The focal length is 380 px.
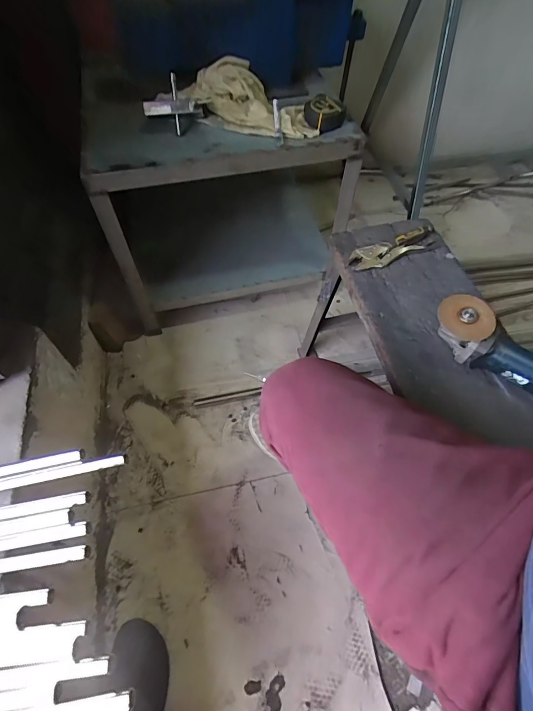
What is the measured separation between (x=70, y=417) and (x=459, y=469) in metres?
0.760

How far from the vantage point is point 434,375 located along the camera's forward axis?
0.669 m

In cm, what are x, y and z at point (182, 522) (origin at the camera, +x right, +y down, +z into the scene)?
(-19.9, 39.7, 90.8)

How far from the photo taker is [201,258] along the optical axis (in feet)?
3.615

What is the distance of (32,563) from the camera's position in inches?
19.80

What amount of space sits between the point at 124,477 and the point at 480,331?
85.7 centimetres

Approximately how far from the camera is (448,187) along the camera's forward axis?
1473 mm

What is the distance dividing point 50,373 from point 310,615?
2.457ft

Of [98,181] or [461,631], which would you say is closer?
[461,631]

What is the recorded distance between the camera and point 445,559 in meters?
0.366

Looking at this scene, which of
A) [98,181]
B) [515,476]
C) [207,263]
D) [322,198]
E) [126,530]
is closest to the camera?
[515,476]

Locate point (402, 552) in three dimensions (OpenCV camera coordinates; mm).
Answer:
(138, 200, 388)

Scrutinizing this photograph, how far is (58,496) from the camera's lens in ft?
1.772

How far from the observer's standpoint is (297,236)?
1.218m

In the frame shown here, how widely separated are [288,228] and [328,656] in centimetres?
110.1

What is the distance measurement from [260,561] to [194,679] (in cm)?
24.8

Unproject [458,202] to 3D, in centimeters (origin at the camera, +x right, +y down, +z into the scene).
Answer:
(71.7, -57.2, 142.9)

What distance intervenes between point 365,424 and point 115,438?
805mm

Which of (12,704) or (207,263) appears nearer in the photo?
(12,704)

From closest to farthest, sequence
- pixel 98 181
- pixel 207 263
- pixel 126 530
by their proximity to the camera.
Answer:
pixel 98 181 → pixel 126 530 → pixel 207 263

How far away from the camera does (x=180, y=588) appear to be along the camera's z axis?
2.736 feet

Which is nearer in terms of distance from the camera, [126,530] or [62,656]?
[62,656]

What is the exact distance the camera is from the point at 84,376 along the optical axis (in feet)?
3.181
